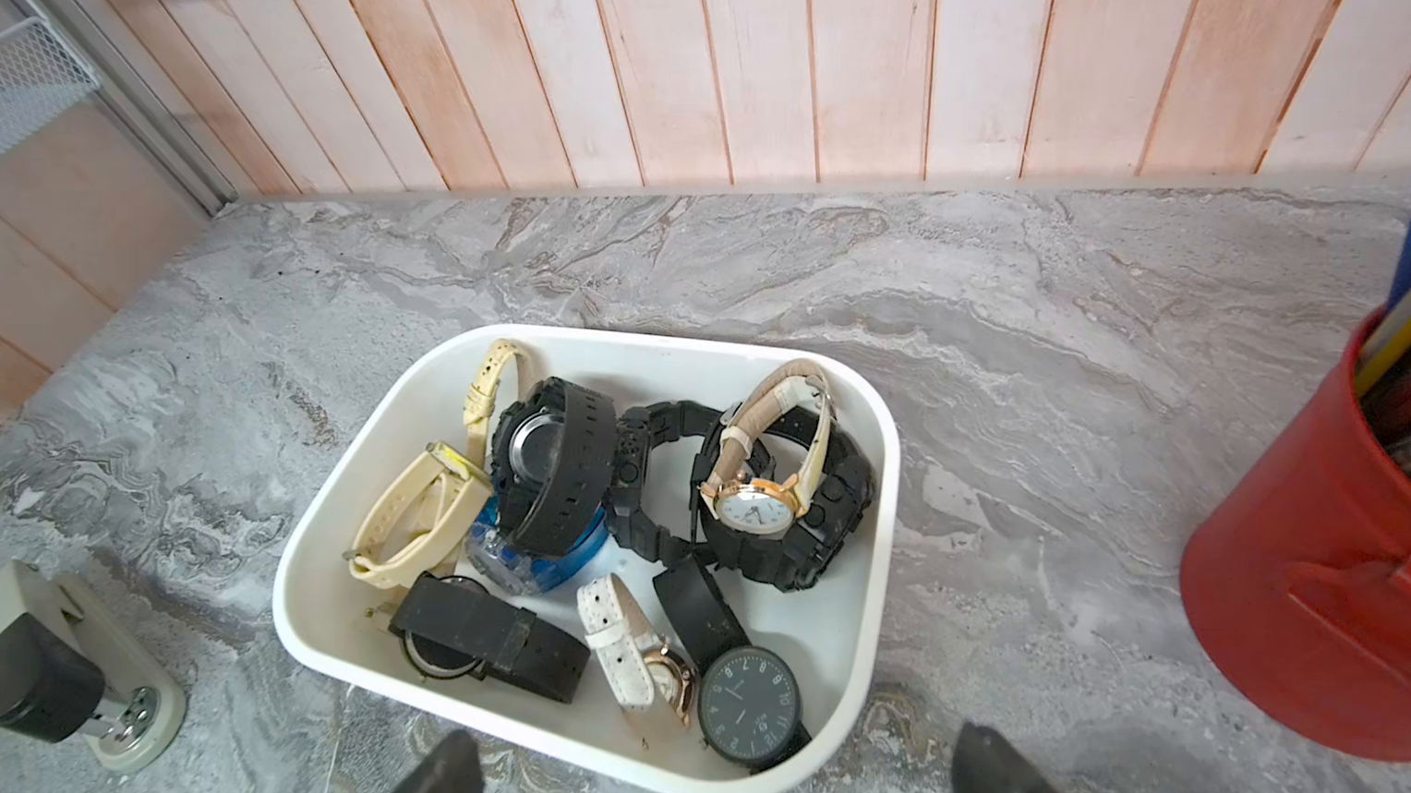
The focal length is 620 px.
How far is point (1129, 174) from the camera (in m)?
0.397
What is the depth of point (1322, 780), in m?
0.209
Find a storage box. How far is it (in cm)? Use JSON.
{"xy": [813, 625], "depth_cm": 26.3}
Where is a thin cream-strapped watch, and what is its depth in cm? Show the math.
Location: (757, 506)
Edge pixels: (742, 531), (809, 360)
Apparent span = √((809 - 742)² + (531 - 360)²) = 184 px
True span ≈ 7.6 cm
Distance from the camera = focal length × true span / apparent span = 620 × 7.6 / 184 = 25.6 cm
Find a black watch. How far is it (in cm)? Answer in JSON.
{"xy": [548, 498], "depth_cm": 24.4}
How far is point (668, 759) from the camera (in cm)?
24.5
